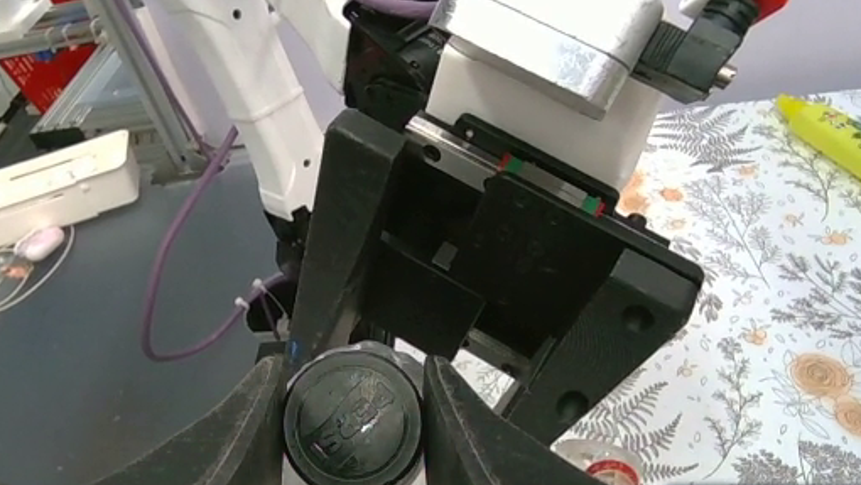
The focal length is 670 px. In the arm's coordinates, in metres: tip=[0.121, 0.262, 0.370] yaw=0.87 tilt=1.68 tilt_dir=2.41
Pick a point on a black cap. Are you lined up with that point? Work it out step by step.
Black cap: pixel (353, 421)
Spot straight below the gripper: below the picture
Gap right in the picture ≈ 0.001 m
Gap up in the picture ≈ -0.019 m (as if seen from straight overhead; perspective puts the point's pixel above the landing spot)
Picture right, in the arm's axes = (cos(yaw), sin(yaw)) = (cos(0.87), sin(0.87)) = (0.645, 0.764)
Picture up, in the arm's axes = (-sin(yaw), cos(yaw)) = (-0.764, 0.645)
Move = gap right × picture right + gap up × picture up = 0.001 × (0.645, 0.764) + (-0.019) × (-0.764, 0.645) = (0.015, -0.011) m
New position = tip + move = (0.121, 0.262) + (0.015, -0.011) = (0.136, 0.251) m
Length of the move = √(0.015² + (-0.011)²) = 0.019 m
Lined up (within 0.02 m)? 0.019 < 0.02, so yes
